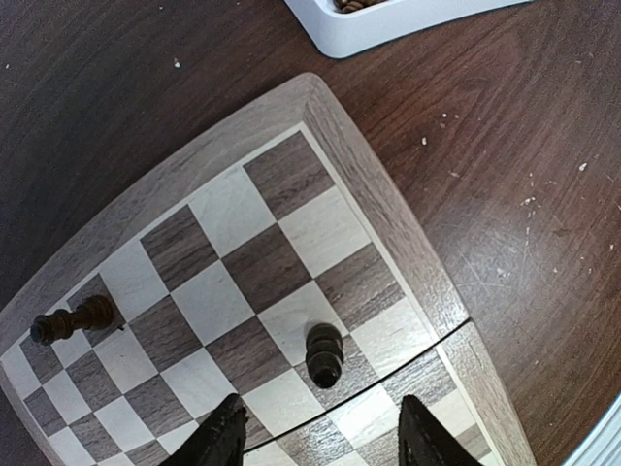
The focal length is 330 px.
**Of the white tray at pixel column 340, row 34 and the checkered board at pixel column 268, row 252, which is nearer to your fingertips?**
The checkered board.

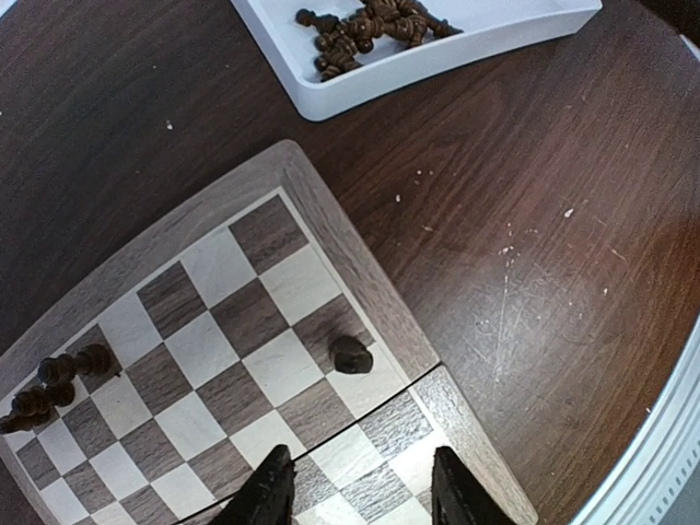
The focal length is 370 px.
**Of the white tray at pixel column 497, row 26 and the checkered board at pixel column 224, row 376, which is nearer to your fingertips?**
The checkered board.

